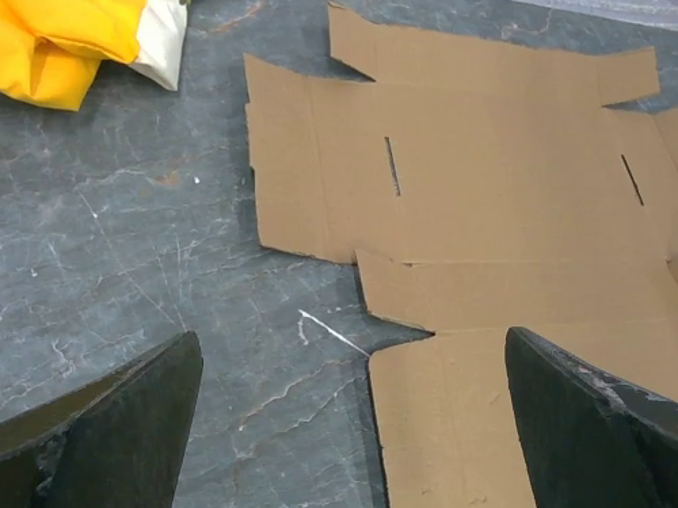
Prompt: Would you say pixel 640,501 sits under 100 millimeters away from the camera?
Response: yes

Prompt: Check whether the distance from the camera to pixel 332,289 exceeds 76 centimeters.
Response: no

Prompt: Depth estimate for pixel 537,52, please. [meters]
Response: Roughly 0.57 meters.

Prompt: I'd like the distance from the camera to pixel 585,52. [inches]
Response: Roughly 23 inches from the viewpoint.

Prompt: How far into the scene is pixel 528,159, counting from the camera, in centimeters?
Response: Maybe 49 centimeters.

